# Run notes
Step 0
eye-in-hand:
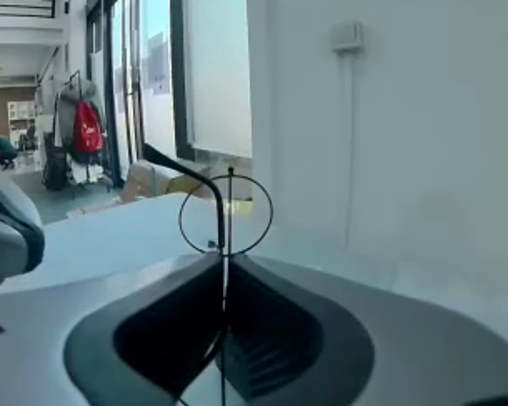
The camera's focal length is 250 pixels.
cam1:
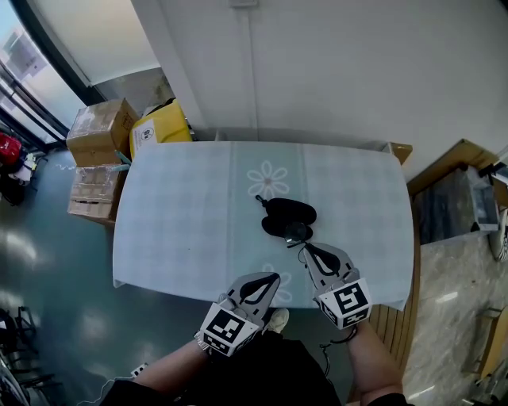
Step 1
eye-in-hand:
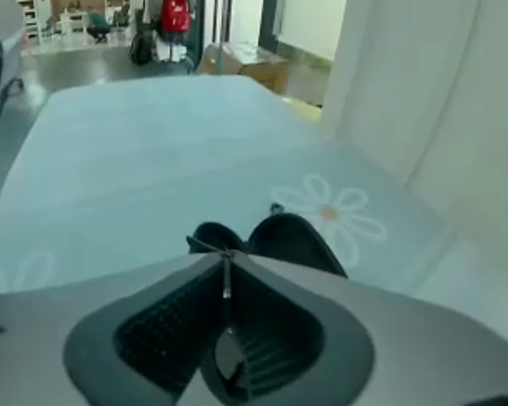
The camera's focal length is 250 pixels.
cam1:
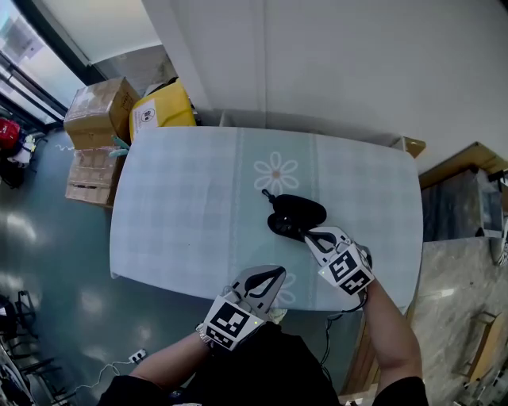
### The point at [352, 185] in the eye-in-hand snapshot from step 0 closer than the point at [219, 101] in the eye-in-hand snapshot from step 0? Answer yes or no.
Yes

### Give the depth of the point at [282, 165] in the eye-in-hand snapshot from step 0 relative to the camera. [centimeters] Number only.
85.1

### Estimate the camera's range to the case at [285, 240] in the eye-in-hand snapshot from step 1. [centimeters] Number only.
26.3

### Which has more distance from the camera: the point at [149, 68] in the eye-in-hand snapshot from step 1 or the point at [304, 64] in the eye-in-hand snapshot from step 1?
point at [149, 68] in the eye-in-hand snapshot from step 1

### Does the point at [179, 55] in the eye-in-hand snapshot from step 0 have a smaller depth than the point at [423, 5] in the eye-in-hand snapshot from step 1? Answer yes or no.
No

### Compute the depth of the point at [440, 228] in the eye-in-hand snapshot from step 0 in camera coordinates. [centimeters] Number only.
59.7

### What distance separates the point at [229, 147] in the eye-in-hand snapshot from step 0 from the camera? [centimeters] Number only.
151.6

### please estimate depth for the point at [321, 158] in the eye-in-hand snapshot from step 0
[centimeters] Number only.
75.8

